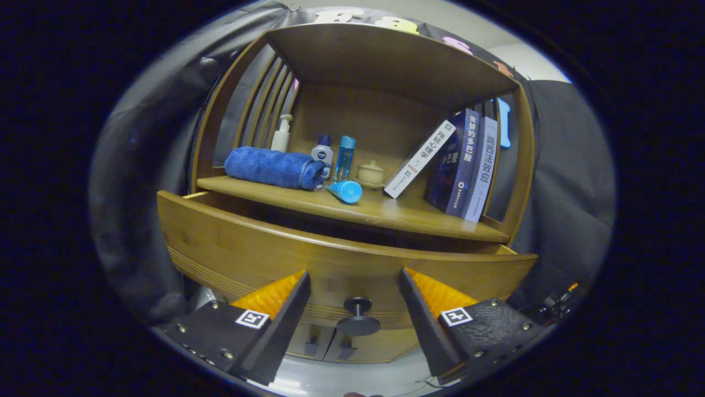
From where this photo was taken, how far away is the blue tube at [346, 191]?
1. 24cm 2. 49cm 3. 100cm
1.
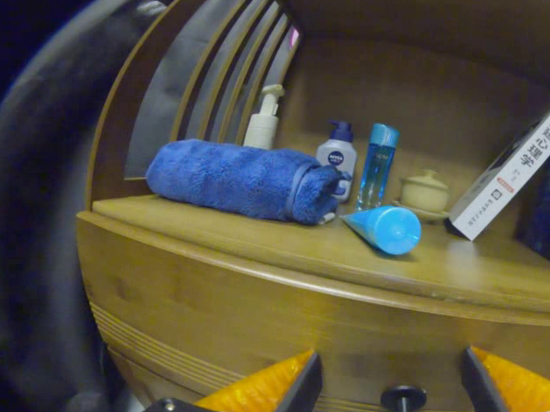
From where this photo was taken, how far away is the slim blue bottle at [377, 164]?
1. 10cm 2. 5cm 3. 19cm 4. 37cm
4.
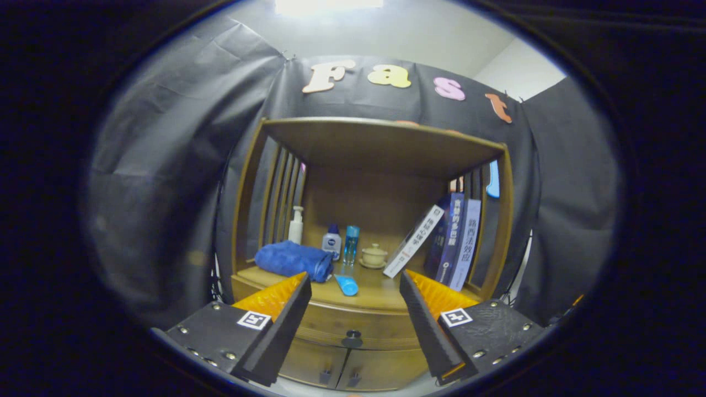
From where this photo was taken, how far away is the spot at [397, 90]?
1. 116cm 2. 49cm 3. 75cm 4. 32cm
3.
